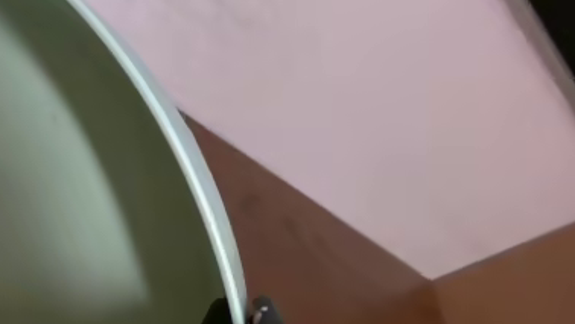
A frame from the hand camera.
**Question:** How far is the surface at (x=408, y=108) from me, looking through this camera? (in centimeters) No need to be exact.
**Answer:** 66 cm

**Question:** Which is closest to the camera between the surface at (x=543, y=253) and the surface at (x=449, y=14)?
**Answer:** the surface at (x=449, y=14)

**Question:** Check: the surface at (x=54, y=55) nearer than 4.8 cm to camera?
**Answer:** no

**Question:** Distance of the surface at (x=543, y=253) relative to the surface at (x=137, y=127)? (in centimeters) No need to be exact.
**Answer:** 97 cm

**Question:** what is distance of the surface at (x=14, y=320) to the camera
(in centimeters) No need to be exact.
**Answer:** 11 cm

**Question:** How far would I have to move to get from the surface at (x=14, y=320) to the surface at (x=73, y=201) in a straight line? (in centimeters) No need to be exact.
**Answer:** 4 cm

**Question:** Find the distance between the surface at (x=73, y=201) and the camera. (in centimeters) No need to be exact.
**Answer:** 10 cm

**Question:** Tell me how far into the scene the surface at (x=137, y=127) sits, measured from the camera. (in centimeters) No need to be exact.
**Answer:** 9 cm

